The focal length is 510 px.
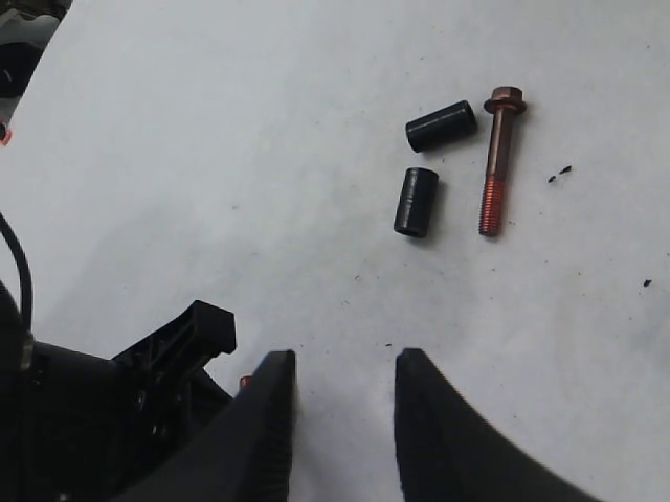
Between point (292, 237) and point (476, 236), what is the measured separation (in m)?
0.117

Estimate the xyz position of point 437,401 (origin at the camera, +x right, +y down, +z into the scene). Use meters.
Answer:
(0.017, 0.029, 0.088)

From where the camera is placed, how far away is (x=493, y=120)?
25.3cm

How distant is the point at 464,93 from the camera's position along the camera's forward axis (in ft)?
0.903

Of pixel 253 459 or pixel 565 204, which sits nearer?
pixel 253 459

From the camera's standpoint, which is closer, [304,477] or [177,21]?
[304,477]

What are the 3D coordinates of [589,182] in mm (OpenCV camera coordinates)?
(111, -21, 230)

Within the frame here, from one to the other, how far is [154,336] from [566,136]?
7.91 inches

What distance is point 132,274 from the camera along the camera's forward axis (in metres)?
0.396

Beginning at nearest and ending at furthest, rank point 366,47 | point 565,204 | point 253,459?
point 253,459 → point 565,204 → point 366,47

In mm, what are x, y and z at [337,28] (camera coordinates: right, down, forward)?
(-2, -132, 339)

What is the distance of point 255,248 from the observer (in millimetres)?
332

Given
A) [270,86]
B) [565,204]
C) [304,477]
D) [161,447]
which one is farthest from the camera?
[270,86]

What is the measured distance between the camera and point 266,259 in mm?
324

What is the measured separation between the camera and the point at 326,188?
12.28 inches

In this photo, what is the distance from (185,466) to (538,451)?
0.623 ft

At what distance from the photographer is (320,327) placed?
0.289 metres

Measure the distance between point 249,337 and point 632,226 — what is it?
215 millimetres

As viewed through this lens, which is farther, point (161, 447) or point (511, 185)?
point (511, 185)

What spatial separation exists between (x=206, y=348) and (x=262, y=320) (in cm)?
11.5

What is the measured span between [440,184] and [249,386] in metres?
0.197

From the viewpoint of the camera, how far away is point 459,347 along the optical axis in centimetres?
24.4

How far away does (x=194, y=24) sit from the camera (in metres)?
0.431
